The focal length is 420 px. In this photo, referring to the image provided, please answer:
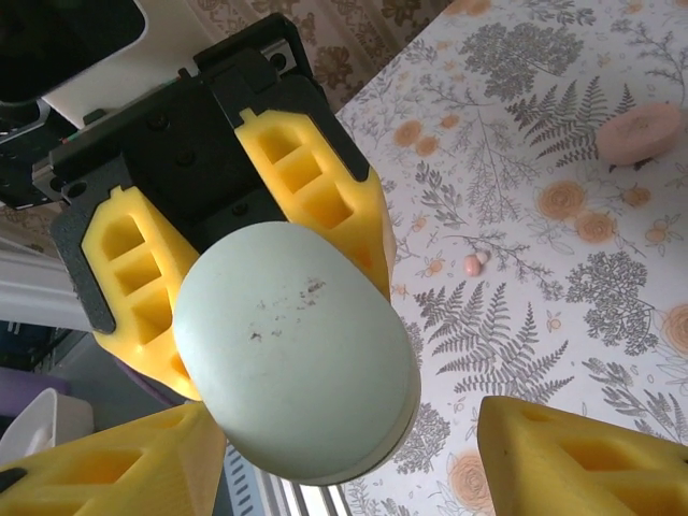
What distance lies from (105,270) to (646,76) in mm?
470

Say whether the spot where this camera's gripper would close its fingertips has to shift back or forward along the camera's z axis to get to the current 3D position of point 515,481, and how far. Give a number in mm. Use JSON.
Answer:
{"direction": "back", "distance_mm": 17}

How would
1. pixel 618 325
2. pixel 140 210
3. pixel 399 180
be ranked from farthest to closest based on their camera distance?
1. pixel 399 180
2. pixel 618 325
3. pixel 140 210

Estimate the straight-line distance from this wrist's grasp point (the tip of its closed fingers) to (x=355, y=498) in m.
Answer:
0.33

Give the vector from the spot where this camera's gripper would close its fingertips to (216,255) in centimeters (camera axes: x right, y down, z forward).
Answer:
(-3.1, -3.6, 0.1)

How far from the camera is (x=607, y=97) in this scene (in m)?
0.40

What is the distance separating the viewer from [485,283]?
0.39 metres

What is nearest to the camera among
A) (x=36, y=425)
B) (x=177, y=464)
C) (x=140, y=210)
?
(x=177, y=464)

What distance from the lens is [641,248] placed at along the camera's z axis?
32.8 centimetres

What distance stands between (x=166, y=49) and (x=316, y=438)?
12.1cm

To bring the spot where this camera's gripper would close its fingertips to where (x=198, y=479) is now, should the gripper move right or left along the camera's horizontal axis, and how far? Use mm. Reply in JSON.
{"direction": "left", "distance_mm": 29}

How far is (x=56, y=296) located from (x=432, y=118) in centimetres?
44.1

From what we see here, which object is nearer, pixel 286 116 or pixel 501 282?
pixel 286 116

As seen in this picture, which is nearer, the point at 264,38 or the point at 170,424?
the point at 170,424

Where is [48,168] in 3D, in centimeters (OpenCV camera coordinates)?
(-9.3, -2.8, 12.9)

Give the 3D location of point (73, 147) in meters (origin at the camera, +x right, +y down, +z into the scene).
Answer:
(-0.079, -0.032, 0.120)

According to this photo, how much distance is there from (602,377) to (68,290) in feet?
1.45

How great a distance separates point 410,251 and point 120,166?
1.183ft

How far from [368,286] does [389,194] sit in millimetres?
432

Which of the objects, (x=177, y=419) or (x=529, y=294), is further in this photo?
(x=529, y=294)

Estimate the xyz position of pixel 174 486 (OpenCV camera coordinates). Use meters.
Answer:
(-0.028, 0.038, 0.068)

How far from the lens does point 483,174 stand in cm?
44.1

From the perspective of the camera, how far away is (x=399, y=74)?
0.59 metres

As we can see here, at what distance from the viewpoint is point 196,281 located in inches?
3.64

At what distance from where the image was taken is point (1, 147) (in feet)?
0.64

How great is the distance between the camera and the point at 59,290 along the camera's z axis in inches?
14.26

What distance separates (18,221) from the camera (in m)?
0.63
